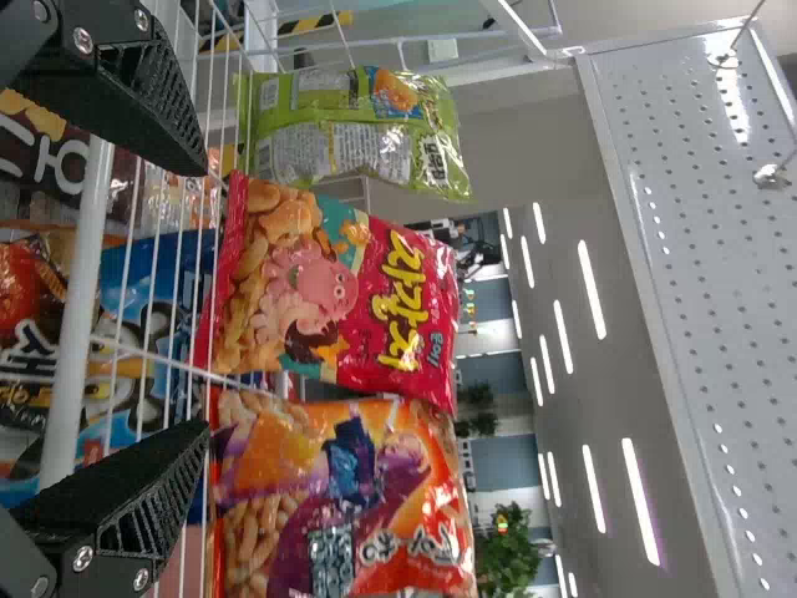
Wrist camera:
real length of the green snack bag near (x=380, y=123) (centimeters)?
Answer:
21.5
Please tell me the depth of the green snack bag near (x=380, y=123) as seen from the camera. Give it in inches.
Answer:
17.9
